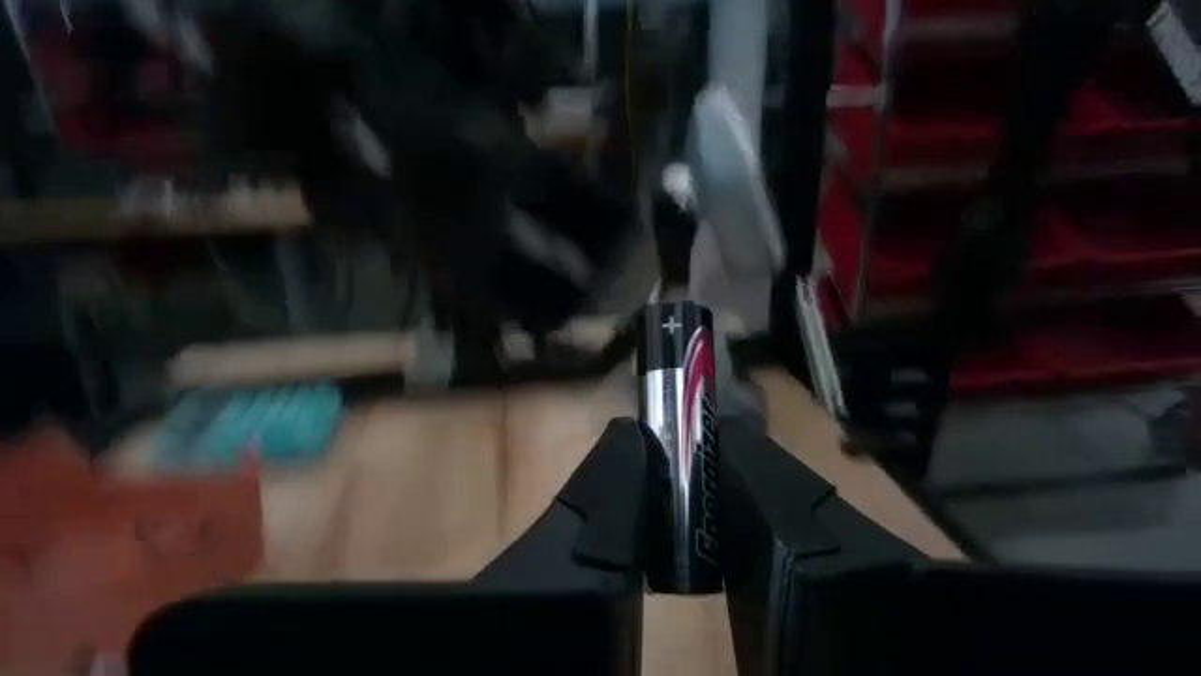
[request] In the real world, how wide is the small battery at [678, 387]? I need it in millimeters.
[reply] 10
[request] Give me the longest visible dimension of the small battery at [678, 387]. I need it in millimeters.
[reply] 47
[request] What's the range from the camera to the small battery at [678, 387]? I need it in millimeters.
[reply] 100
